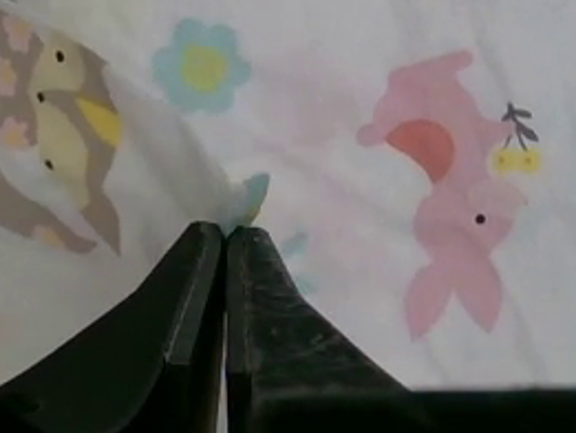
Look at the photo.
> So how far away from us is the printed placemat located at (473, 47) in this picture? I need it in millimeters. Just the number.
233
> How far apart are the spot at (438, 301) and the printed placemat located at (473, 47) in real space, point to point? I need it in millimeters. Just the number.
71
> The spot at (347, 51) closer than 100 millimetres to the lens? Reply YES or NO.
NO
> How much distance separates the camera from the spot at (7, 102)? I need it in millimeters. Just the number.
234
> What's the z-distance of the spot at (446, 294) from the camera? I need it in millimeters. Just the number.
247
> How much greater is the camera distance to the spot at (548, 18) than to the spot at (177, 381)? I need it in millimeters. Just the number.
147
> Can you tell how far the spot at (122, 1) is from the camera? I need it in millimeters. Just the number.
230
